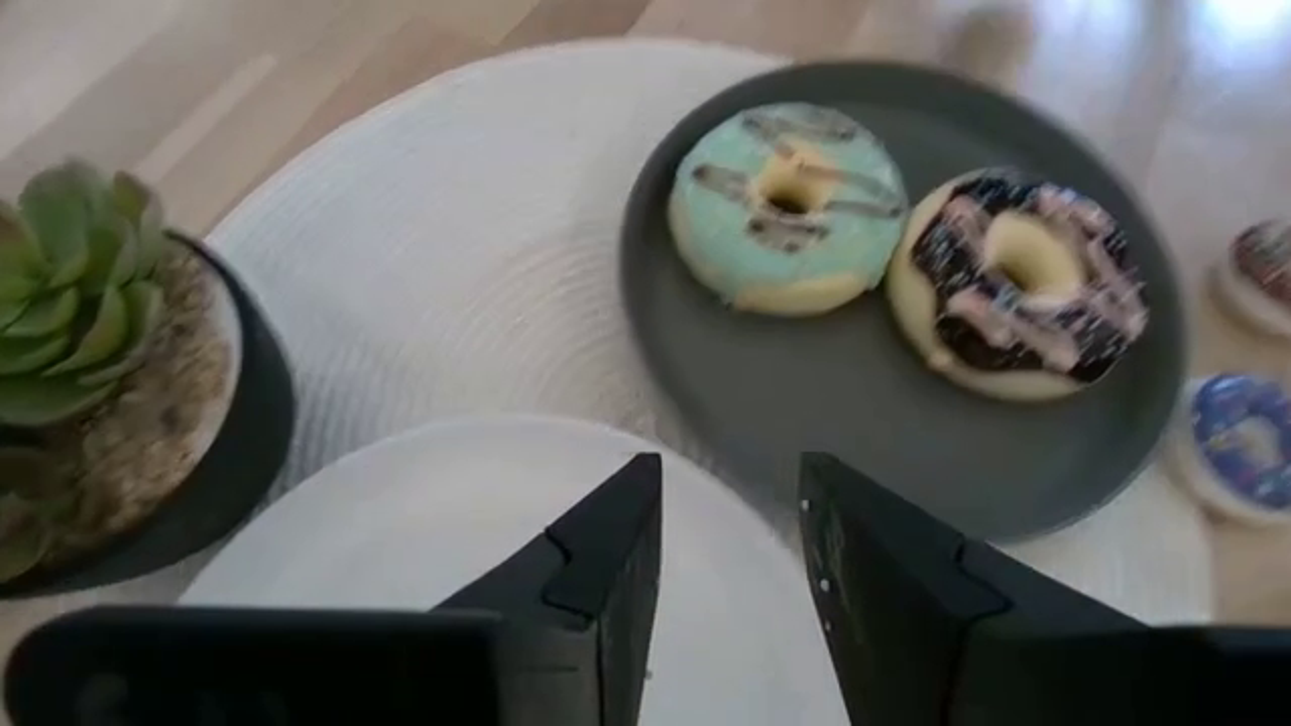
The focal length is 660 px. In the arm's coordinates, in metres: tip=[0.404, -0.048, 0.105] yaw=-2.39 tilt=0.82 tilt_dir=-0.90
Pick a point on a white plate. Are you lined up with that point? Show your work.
White plate: at (404, 545)
Spot straight below the gripper: (658, 581)
Error right in the picture ≈ -0.077 m
Error up in the picture ≈ 0.010 m
Picture right, in the arm's axes = (cos(yaw), sin(yaw)) = (cos(-2.39), sin(-2.39)) = (-0.731, -0.683)
Picture up, in the arm's axes = (-sin(yaw), cos(yaw)) = (0.683, -0.731)
Move = error right · picture right + error up · picture up = -0.077 · (-0.731, -0.683) + 0.010 · (0.683, -0.731) = (0.063, 0.045) m
New position = tip + move = (0.404, -0.048) + (0.063, 0.045) = (0.467, -0.003) m
Length of the move = √(0.063² + 0.045²) = 0.077 m
Lined up (within 0.02 m)? 0.077 ≥ 0.02, so no
